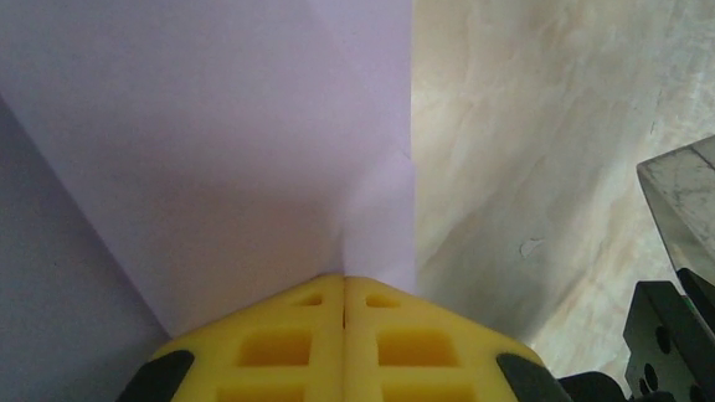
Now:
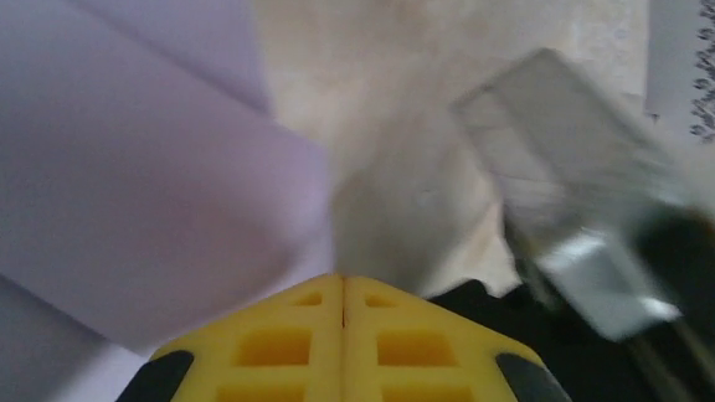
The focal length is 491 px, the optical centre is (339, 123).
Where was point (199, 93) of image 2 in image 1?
[344, 102]
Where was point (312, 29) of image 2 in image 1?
[463, 44]
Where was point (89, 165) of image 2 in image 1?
[222, 170]
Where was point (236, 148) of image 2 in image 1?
[368, 169]
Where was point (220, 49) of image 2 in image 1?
[373, 54]
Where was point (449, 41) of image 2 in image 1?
[585, 77]
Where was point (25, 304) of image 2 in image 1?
[130, 322]
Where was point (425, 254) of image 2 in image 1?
[518, 308]
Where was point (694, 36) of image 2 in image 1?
out of view
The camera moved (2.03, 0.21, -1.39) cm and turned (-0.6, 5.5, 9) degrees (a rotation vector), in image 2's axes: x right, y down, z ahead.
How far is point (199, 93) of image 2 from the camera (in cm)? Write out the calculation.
In image 1: (344, 102)
Lens distortion: small
With the camera's turn undone = (344, 102) rotated by (0.6, -5.5, -9) degrees = (293, 100)
Shift in x = 293 - 199 = 94 px
Pixels from centre = 293 - 339 = -46 px
Depth = (focal length × move right - pixels from centre × move ahead) / shift = (491 × 2.03 - (-46) × (-1.39)) / 94 = (996.73 - 63.94) / 94 = 932.79 / 94 = 9.9 cm
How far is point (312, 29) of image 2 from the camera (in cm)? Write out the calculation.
In image 1: (463, 44)
Lens distortion: small
With the camera's turn undone = (463, 44) rotated by (0.6, -5.5, -9) degrees = (400, 26)
Shift in x = 400 - 312 = 88 px
Pixels from centre = 400 - 339 = 61 px
Depth = (focal length × move right - pixels from centre × move ahead) / shift = (491 × 2.03 - 61 × (-1.39)) / 88 = (996.73 - (-84.79)) / 88 = 1081.52 / 88 = 12.3 cm
